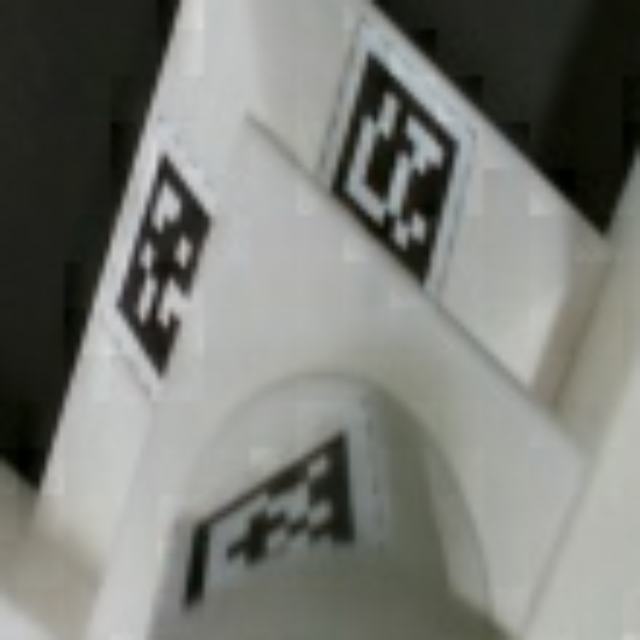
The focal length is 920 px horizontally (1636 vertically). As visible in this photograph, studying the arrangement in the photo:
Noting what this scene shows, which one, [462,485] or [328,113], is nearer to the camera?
[462,485]

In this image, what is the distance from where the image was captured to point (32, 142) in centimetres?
18.5

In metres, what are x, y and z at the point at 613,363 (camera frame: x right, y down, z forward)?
(0.053, 0.005, 0.169)

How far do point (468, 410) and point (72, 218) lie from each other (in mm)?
94

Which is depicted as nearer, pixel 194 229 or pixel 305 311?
pixel 305 311

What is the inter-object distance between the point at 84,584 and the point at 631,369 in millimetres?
106

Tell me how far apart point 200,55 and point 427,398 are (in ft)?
0.21

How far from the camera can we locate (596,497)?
0.547 feet

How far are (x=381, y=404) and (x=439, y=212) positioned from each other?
0.06 metres

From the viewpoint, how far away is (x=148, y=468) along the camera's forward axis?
130mm

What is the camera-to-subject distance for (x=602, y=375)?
17.2 centimetres

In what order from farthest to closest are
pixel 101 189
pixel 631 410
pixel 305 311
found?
1. pixel 101 189
2. pixel 631 410
3. pixel 305 311

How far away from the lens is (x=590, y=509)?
167 millimetres

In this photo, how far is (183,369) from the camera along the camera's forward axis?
0.419 ft

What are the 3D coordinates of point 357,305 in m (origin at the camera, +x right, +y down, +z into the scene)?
(0.005, -0.001, 0.127)

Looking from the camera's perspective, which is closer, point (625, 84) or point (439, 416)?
point (439, 416)

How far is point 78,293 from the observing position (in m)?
0.19

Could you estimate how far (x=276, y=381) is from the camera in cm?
12.8

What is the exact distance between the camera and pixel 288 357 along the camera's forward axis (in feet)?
0.42

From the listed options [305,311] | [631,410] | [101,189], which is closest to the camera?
[305,311]

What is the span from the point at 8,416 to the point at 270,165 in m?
0.09

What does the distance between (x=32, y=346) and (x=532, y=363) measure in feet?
0.33

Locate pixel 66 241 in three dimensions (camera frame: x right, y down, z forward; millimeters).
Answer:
(-52, -9, 188)
